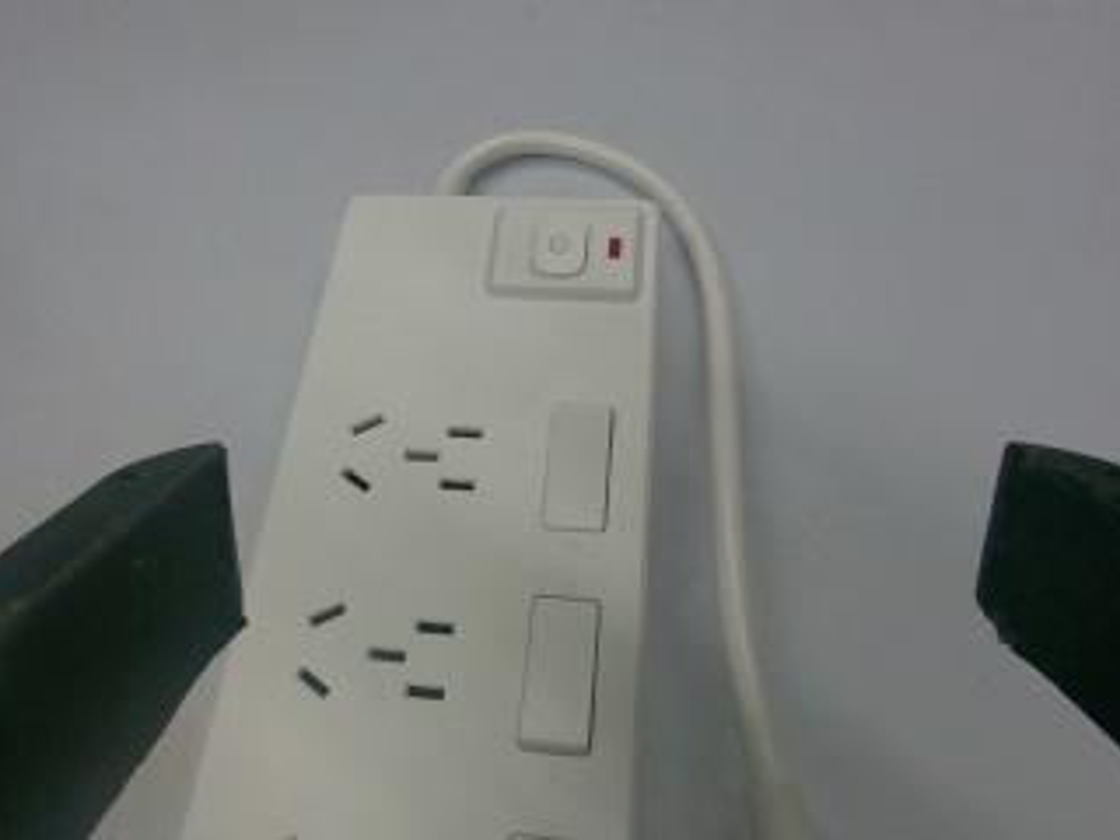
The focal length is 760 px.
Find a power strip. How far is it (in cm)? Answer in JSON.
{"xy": [463, 526], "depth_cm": 16.6}
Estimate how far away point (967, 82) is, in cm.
23.8
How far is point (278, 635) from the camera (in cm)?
16.0
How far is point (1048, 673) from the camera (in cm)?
8.2
